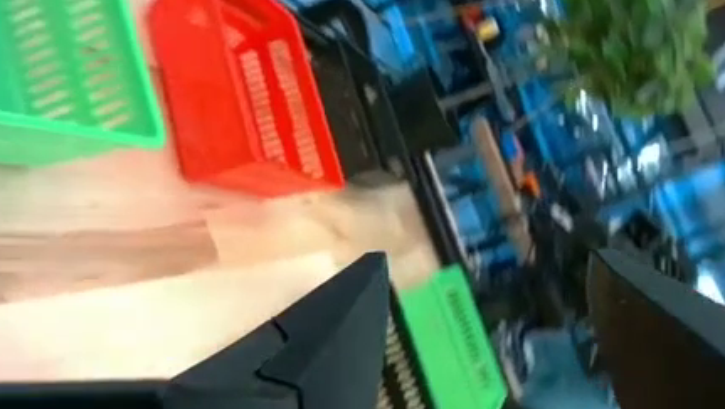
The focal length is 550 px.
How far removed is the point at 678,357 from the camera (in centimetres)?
6.7

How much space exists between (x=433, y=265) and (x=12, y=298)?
0.570m

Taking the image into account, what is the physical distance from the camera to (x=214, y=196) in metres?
0.363

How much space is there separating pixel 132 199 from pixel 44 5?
0.098m

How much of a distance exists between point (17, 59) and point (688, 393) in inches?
11.40

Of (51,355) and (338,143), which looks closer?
(51,355)

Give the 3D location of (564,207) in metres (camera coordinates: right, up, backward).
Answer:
(0.240, -0.004, -0.624)

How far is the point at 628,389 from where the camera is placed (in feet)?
0.271

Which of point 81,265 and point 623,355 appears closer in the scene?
point 623,355

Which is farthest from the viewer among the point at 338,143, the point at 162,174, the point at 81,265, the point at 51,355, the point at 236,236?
the point at 338,143

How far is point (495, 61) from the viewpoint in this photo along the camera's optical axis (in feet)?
13.005

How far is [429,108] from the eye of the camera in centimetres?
68.0

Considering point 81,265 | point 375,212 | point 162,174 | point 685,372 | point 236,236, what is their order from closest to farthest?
point 685,372
point 81,265
point 162,174
point 236,236
point 375,212

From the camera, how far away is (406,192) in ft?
2.506

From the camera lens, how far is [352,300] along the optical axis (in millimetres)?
83

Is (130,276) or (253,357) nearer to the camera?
(253,357)

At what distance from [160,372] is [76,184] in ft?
0.318

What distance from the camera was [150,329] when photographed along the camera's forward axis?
0.280 metres

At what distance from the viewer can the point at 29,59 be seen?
0.260 metres

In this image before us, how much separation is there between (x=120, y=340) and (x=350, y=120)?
0.326 meters

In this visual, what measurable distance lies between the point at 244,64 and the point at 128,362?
0.261 metres

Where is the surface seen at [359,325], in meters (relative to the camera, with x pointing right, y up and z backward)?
(0.000, -0.018, -0.081)

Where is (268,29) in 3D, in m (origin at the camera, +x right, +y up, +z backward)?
(-0.073, 0.139, -0.441)
